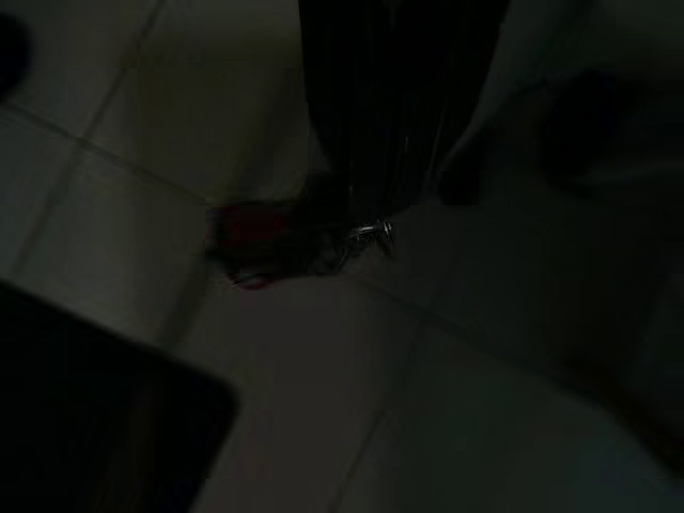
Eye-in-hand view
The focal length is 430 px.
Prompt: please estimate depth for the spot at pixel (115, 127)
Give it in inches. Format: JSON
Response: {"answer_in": 25.3}

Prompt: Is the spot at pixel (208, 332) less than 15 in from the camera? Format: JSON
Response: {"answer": false}

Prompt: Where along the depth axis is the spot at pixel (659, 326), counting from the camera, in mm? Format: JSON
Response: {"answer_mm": 832}

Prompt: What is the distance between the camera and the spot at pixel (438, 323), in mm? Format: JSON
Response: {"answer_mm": 701}

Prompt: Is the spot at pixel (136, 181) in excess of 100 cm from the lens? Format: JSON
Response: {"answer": false}

